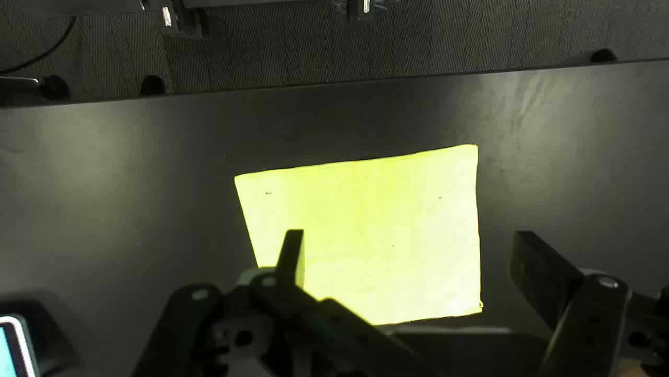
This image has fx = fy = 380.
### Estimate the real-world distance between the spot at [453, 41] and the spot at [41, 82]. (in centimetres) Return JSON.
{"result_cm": 118.1}

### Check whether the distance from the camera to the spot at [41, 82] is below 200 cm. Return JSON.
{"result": true}

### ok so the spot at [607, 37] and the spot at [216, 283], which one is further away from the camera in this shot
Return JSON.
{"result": "spot at [607, 37]"}

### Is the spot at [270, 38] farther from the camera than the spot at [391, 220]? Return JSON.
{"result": true}

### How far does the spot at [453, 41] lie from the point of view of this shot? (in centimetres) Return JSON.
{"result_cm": 111.3}

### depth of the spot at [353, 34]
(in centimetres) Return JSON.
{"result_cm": 109.7}

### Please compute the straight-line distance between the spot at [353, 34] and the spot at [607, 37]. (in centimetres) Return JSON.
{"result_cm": 73.8}

